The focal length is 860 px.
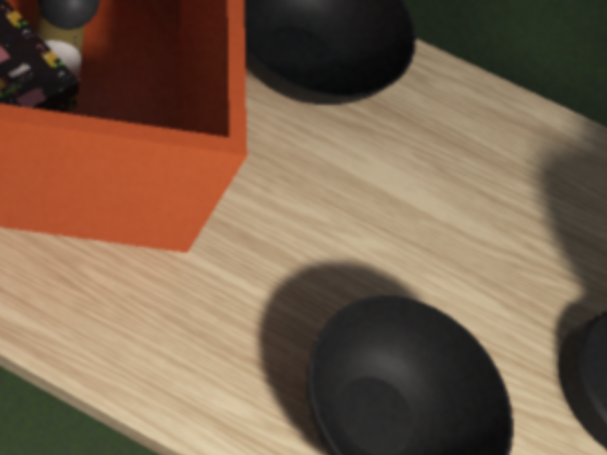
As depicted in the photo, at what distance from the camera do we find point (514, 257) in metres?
0.880

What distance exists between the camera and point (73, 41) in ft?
2.476

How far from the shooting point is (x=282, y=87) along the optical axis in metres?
0.805

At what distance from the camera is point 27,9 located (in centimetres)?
80.5

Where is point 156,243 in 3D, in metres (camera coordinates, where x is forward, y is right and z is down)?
(0.738, -0.125, 0.015)

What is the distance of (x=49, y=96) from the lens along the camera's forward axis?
65.5 centimetres

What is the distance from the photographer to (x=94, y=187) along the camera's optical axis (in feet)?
2.119

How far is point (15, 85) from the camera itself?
65.1 centimetres

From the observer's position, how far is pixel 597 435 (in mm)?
811

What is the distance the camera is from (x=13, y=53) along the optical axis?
665mm
